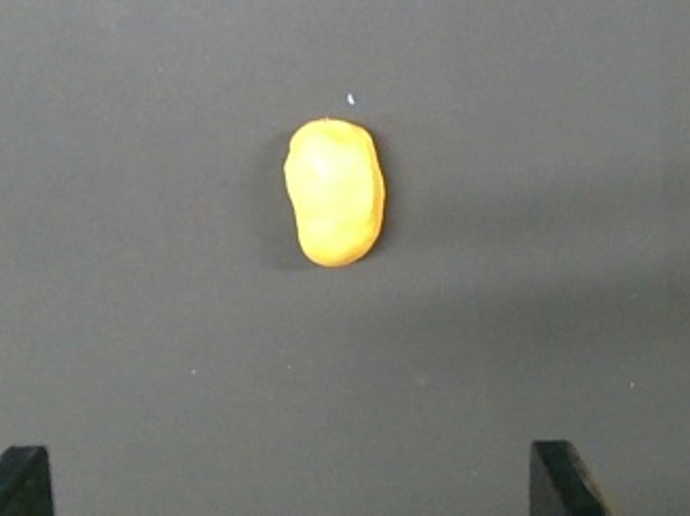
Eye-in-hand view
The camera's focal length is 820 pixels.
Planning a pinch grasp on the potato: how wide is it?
6.0 cm
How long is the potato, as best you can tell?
9.2 cm
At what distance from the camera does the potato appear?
49.6 cm
